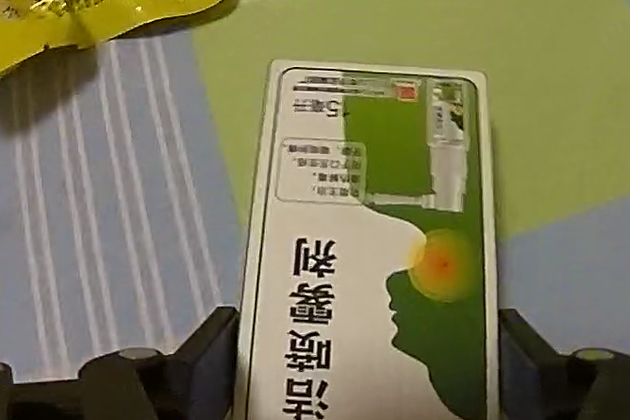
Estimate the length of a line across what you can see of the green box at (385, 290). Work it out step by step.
Real span ≈ 5.1 cm
Edges: (245, 285), (496, 295)
Span in the image = √((496 - 245)² + (295 - 285)²) = 251 px
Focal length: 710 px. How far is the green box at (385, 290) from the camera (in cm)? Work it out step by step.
Distance from the camera = focal length · real span / span in the image = 710 · 5.1 / 251 = 14.4 cm
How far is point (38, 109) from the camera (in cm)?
19.7
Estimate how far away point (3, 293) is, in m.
0.17
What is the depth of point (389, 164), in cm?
15.3
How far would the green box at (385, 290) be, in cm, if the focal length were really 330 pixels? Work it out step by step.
Distance from the camera = focal length · real span / span in the image = 330 · 5.1 / 251 = 6.7 cm
